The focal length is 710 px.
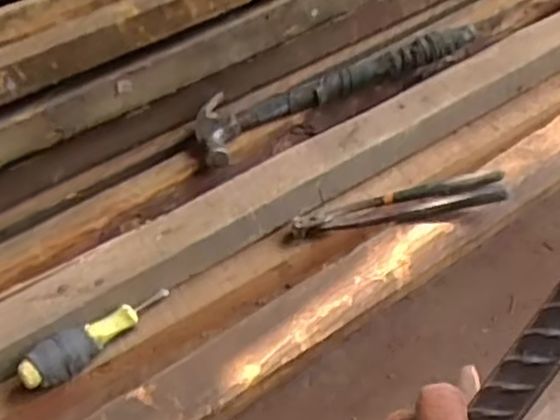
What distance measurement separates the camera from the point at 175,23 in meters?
0.785

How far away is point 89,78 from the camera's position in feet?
2.528

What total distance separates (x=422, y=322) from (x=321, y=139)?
82.1 centimetres

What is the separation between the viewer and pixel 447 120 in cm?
74.8

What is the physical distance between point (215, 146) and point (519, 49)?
34.6 centimetres

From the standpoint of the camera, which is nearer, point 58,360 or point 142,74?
point 58,360

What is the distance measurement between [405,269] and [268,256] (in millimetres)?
141

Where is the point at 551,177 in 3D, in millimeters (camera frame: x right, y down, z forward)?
(280, -34, 700)

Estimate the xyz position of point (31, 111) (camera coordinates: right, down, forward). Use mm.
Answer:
(-244, -99, 768)

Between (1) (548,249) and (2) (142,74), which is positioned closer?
(2) (142,74)

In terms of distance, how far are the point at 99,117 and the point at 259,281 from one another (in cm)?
25.0

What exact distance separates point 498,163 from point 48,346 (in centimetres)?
45.1

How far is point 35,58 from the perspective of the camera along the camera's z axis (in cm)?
74.6

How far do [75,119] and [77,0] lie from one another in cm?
13.9

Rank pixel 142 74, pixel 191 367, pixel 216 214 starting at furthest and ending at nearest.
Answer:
pixel 142 74 → pixel 216 214 → pixel 191 367

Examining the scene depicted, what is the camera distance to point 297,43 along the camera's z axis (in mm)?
843

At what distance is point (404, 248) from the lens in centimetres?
67.4

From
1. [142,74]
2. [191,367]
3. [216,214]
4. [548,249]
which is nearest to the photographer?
[191,367]

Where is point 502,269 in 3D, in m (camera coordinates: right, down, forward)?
(0.513, 0.137, 1.580)

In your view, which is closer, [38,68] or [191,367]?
[191,367]

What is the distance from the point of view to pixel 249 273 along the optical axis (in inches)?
28.22

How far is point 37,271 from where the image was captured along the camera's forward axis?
722 mm

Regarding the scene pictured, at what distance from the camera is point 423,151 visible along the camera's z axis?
758 mm
